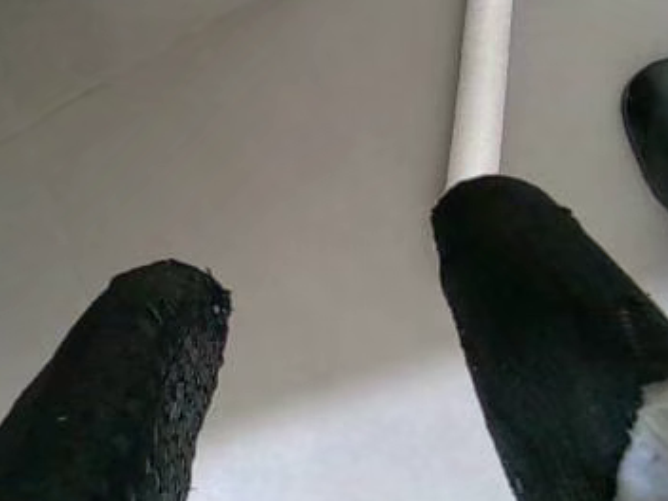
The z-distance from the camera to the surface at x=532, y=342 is 7 cm.
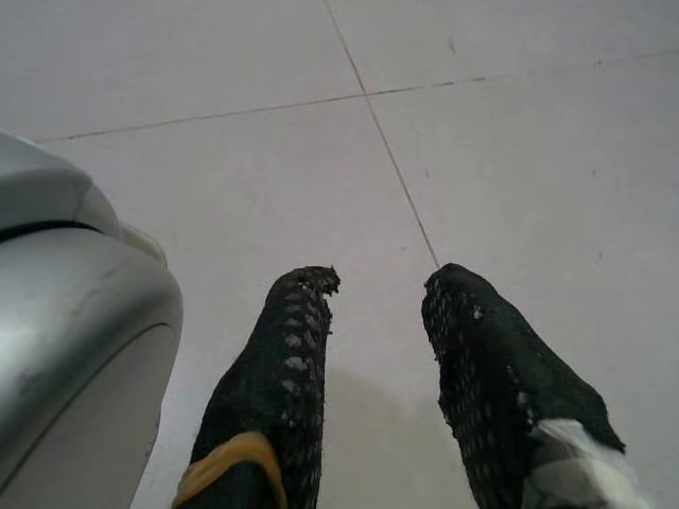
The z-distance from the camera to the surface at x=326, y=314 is 8 cm.
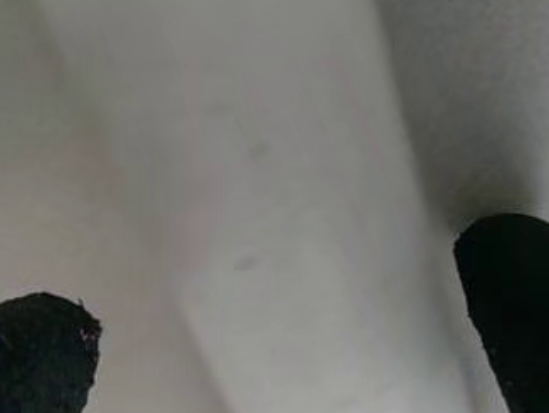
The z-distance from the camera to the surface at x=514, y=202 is 10 cm.
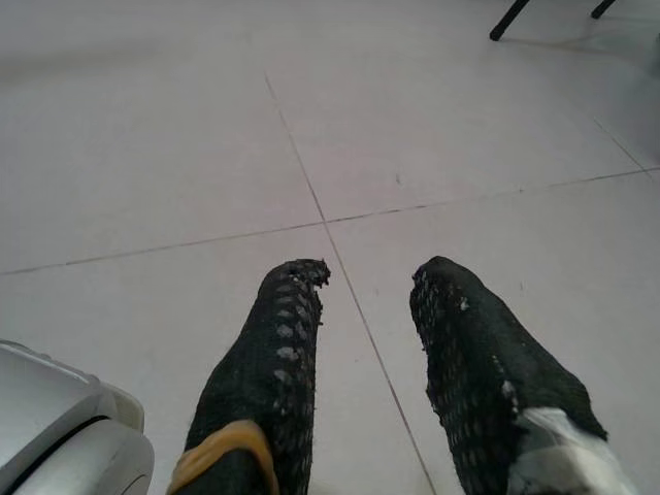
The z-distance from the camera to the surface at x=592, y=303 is 52 cm.
